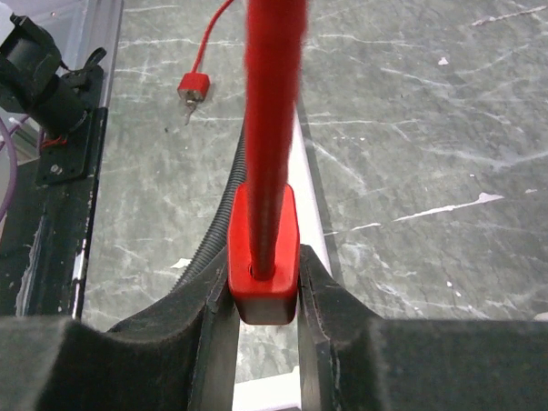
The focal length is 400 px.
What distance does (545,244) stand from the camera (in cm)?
32.8

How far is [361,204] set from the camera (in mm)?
389

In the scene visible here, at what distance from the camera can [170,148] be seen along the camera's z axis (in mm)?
489

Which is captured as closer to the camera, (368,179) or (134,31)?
(368,179)

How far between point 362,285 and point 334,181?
112 mm

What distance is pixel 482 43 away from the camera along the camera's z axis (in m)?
0.44

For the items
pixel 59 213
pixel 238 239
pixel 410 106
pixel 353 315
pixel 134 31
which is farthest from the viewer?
pixel 134 31

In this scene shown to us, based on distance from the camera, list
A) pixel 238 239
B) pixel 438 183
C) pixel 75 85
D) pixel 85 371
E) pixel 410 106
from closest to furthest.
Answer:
pixel 85 371
pixel 238 239
pixel 438 183
pixel 410 106
pixel 75 85

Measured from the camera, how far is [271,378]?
0.32m

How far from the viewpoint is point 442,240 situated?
352 mm

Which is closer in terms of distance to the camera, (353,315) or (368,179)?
(353,315)

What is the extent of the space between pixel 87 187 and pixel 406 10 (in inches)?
18.08

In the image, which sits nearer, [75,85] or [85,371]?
[85,371]

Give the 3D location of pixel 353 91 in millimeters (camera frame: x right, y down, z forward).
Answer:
(92, -133, 456)

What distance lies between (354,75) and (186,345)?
45.0 centimetres

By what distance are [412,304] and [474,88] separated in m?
0.25

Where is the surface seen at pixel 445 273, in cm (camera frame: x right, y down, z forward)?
(15.0, 5.9, 33.8)

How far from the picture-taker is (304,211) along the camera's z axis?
372 millimetres

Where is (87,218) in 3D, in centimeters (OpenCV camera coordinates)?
(-22.0, 1.5, 47.1)

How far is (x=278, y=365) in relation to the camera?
0.34m

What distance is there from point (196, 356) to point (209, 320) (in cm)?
1.1

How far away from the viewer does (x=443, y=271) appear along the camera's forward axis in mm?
340

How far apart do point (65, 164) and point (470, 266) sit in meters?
0.48
